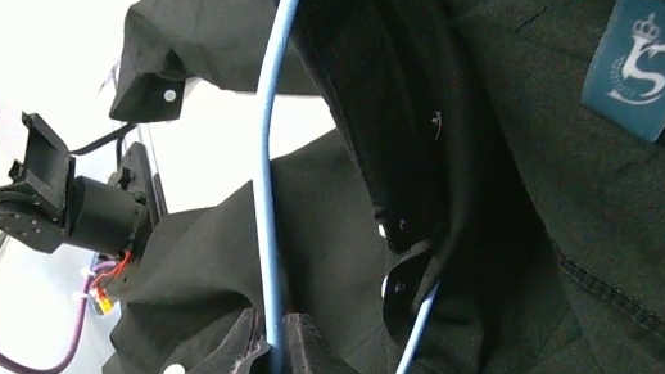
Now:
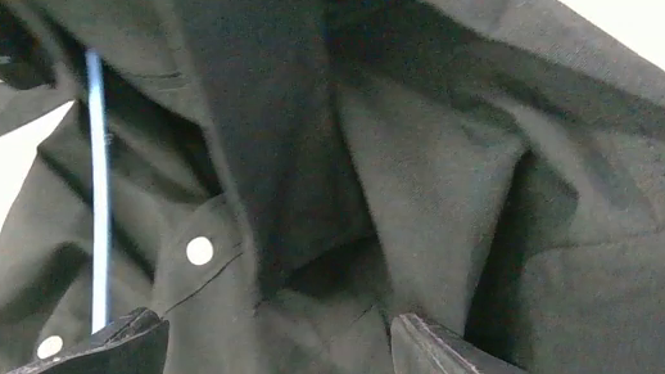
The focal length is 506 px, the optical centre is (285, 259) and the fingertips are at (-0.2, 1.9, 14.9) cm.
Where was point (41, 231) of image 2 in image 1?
[219, 265]
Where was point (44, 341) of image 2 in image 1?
[172, 364]
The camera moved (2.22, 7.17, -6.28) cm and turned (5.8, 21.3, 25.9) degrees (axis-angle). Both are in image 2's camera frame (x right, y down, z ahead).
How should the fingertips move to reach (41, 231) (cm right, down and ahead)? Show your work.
Same point in image 1: (219, 265)
Lens distortion: small
Corrected for the turn = (219, 265) rotated by (-5.8, -21.3, -25.9) degrees = (37, 398)
Shift in y = 398 − 231 = 167 px
Pixels from centre = 398 − 259 = 139 px
Depth = (focal length × move down − pixels from centre × move ahead) / shift = (506 × 7.17 − 139 × (-6.28)) / 167 = (3628.02 − (-872.92)) / 167 = 4500.94 / 167 = 27.0 cm
Right of the camera = (x − centre x) × depth / focal length = (41 − 285) × 27.0 / 506 = -13.0 cm
Down from the camera = (y − centre y) × depth / focal length = (231 − 259) × 27.0 / 506 = -1.5 cm
Offset = (right, down, depth) − fingertips = (-13.0, -1.5, 27.0) − (-0.2, 1.9, 14.9) = (-12.8, -3.4, 12.1) cm
Between the fingers? no
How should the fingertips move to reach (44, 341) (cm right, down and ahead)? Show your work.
Same point in image 1: (172, 364)
Lens distortion: small
Corrected for the turn = (172, 364) rotated by (-5.8, -21.3, -25.9) degrees = (31, 532)
Shift in y = 532 − 341 = 191 px
Pixels from centre = 532 − 259 = 273 px
Depth = (focal length × move down − pixels from centre × move ahead) / shift = (506 × 7.17 − 273 × (-6.28)) / 191 = (3628.02 − (-1714.44)) / 191 = 5342.46 / 191 = 28.0 cm
Right of the camera ≈ -13.5 cm
Down from the camera ≈ 4.5 cm
Offset = (right, down, depth) − fingertips = (-13.5, 4.5, 28.0) − (-0.2, 1.9, 14.9) = (-13.3, 2.6, 13.1) cm
Between the fingers? no
